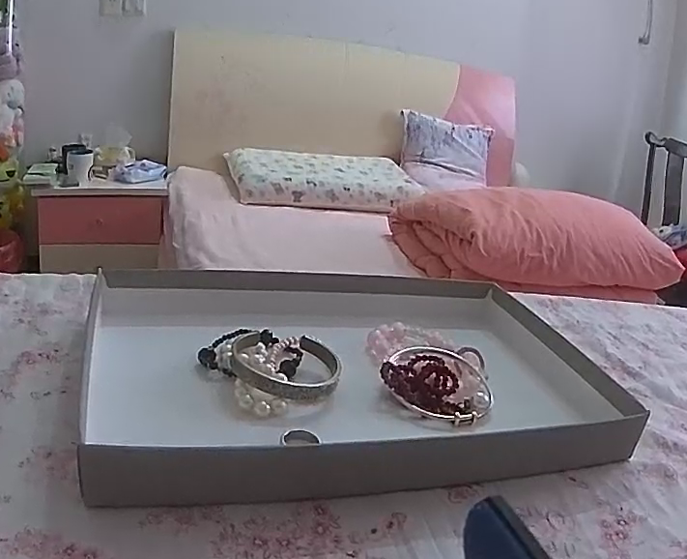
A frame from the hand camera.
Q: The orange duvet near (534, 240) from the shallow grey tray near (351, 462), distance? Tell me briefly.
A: Close to 3.8 feet.
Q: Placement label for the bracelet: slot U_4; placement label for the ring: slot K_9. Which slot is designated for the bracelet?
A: Slot U_4
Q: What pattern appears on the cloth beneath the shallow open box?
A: The cloth has a pink floral pattern on a pale background.
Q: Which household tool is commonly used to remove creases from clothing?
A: An iron
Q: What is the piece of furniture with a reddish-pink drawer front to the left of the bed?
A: It is a nightstand.
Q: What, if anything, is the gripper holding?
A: Nothing
